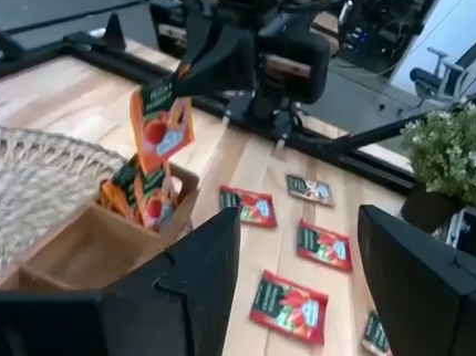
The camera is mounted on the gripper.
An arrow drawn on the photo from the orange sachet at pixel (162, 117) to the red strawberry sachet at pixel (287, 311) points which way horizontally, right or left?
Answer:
right
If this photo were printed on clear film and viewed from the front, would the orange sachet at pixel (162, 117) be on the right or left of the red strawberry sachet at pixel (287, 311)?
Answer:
left
